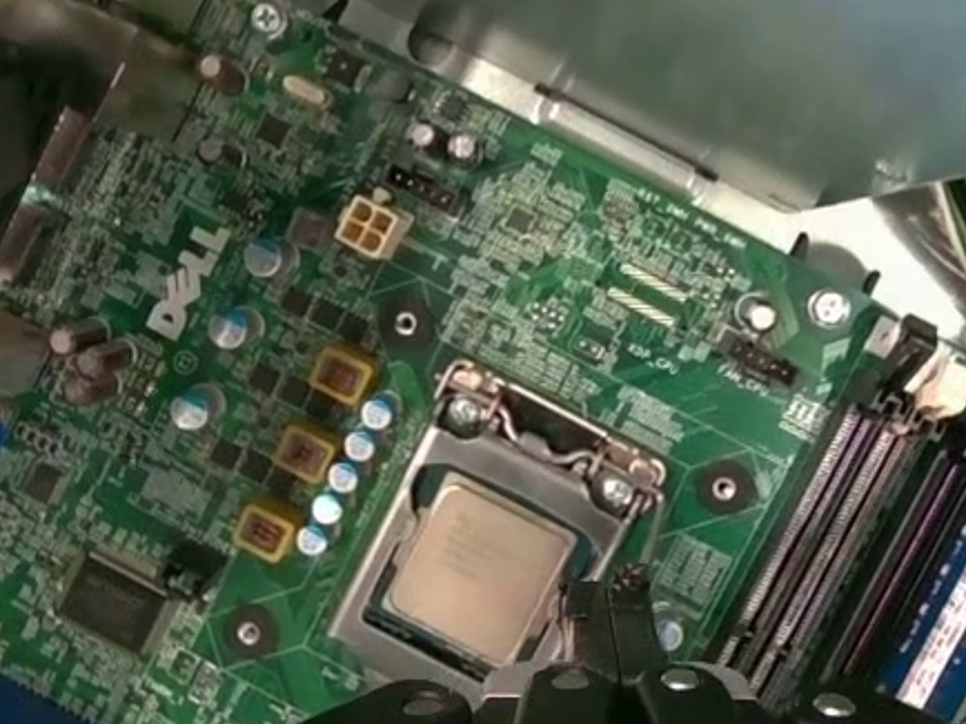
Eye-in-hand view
width across the cpu @ 479,558:
31 mm.
camera-to-motherboard @ 510,239 distance:
187 mm.
